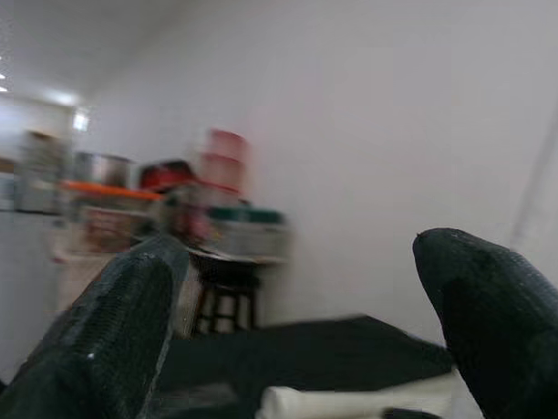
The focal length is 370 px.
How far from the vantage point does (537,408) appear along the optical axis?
61mm

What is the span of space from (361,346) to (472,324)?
85.2 cm

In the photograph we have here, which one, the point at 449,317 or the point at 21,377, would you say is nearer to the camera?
the point at 21,377

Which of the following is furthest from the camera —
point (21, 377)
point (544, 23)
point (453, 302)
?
point (544, 23)

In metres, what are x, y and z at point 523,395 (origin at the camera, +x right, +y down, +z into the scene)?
(0.041, 0.031, 0.063)

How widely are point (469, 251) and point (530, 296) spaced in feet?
0.048

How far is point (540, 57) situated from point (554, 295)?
0.947 meters

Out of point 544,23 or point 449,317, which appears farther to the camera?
point 544,23

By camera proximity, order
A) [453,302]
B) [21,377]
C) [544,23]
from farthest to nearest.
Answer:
[544,23], [453,302], [21,377]

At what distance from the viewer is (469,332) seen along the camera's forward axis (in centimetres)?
7.6

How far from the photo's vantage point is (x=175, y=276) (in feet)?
0.277

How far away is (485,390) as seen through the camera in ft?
0.235

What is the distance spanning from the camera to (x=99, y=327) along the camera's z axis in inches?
2.46

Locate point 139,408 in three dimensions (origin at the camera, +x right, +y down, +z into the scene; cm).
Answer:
(-2.6, 3.7, 6.9)

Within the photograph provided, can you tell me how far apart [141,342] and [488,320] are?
0.066m

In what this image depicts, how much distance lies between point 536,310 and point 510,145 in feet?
2.901

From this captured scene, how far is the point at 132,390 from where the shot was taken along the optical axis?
6.7cm

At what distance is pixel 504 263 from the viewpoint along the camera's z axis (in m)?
0.072

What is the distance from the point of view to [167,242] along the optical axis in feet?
0.275

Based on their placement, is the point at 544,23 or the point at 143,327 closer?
the point at 143,327

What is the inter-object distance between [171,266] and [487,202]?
876 mm

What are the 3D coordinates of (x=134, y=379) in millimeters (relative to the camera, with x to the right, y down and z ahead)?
(-26, 31, 68)

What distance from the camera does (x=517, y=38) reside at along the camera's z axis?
0.820 meters
